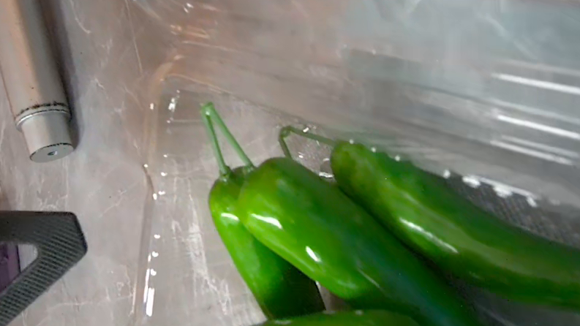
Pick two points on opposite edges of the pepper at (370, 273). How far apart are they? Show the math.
Real size ≈ 1.9 cm
Endpoints: (351, 301), (396, 238)
Apparent size = √((396 - 351)² + (301 - 238)²) = 77 px
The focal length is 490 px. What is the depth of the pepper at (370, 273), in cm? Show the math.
Distance from the camera = focal length × real size / apparent size = 490 × 1.9 / 77 = 12.1 cm
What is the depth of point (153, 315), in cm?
26.5
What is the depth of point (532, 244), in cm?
12.1
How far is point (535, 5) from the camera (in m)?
0.132
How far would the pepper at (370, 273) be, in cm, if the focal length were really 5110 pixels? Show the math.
Distance from the camera = focal length × real size / apparent size = 5110 × 1.9 / 77 = 126.1 cm
